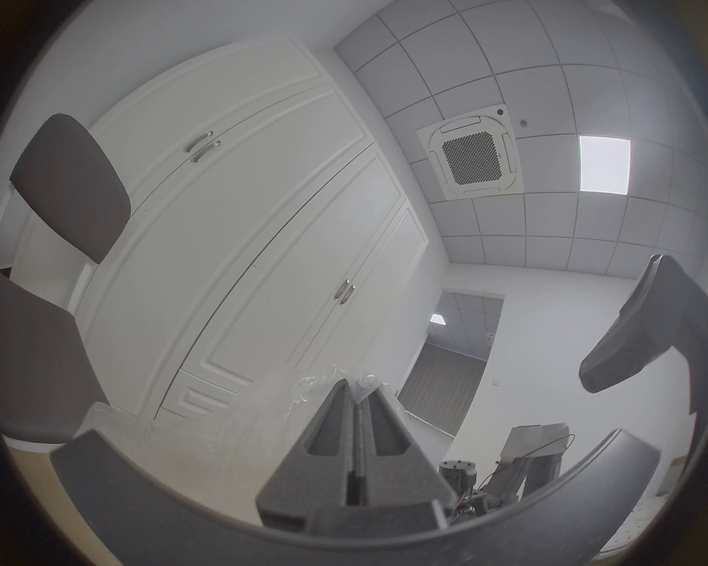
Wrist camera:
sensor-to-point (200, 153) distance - 0.43 m
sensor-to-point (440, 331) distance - 5.61 m
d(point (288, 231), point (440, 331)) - 5.98 m
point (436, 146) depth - 1.59 m
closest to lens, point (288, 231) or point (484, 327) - Point (288, 231)
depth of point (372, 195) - 0.93 m
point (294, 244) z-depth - 0.70 m
